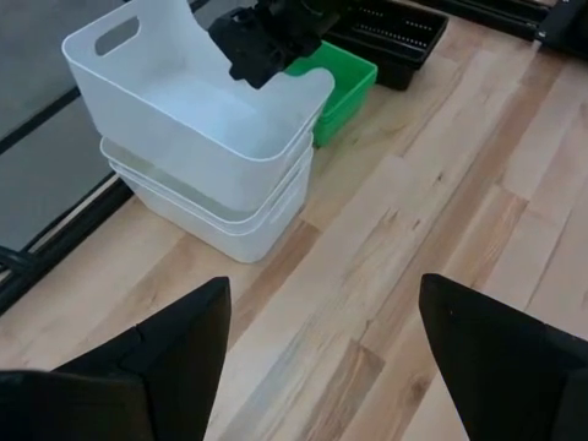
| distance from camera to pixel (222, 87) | 17.7 inches |
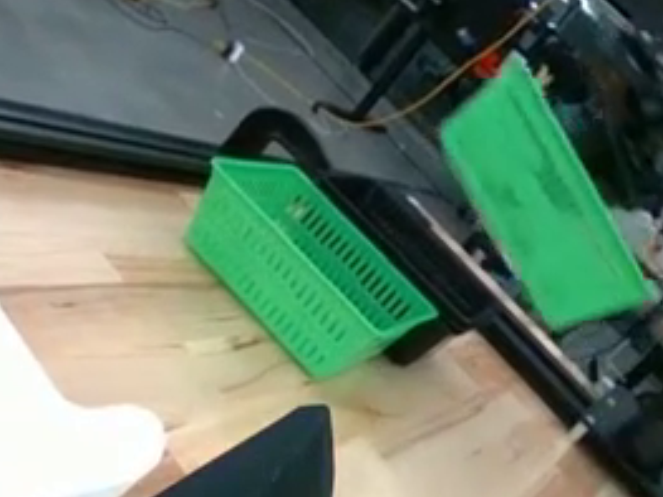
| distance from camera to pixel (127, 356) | 16.0 inches |
